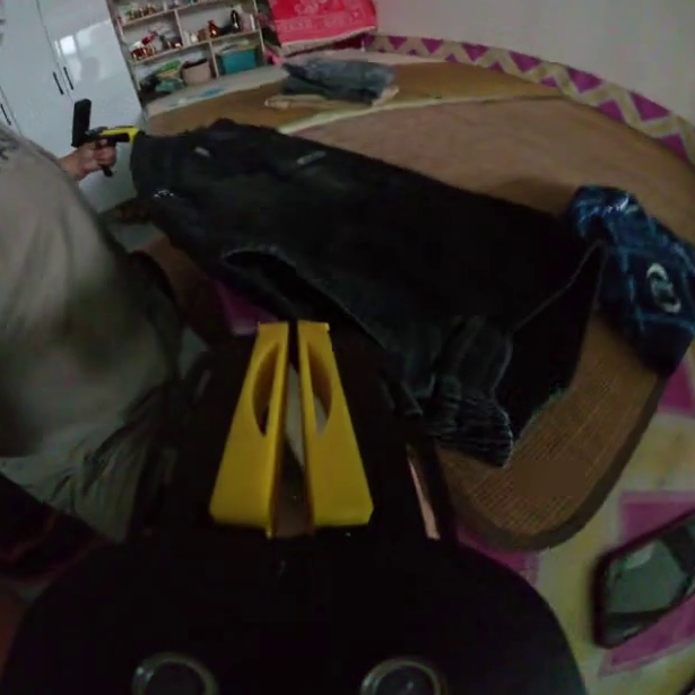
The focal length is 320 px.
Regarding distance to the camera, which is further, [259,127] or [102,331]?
[259,127]

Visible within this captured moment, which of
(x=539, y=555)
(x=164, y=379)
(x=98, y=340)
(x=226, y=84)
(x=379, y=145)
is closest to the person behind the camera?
(x=539, y=555)

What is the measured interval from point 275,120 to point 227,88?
111.0 centimetres

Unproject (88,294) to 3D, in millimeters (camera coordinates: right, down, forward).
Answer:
(-360, -70, 349)

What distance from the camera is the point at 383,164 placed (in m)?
0.608

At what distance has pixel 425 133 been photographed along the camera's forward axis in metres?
0.757

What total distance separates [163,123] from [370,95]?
1.005 m

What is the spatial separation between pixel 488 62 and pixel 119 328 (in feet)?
8.565

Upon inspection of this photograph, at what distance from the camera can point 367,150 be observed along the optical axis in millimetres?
689

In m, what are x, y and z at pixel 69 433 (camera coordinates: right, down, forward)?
(-0.387, 0.132, 0.335)

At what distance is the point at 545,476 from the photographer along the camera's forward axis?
0.261 m

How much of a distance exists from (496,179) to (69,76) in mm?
2793

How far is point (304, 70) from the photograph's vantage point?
862 mm

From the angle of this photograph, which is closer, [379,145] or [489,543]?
[489,543]

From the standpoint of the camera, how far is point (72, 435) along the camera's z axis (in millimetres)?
340

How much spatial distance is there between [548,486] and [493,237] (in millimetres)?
327

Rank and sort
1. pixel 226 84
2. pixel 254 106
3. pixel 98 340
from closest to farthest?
pixel 98 340 → pixel 254 106 → pixel 226 84

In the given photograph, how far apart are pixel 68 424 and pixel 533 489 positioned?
1.840 ft

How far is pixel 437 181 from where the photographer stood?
560mm

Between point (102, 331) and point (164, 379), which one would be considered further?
point (164, 379)

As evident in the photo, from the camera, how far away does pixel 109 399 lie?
388 millimetres

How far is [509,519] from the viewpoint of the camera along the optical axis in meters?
0.241

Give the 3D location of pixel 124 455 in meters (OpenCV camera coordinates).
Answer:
(-0.334, 0.174, 0.399)
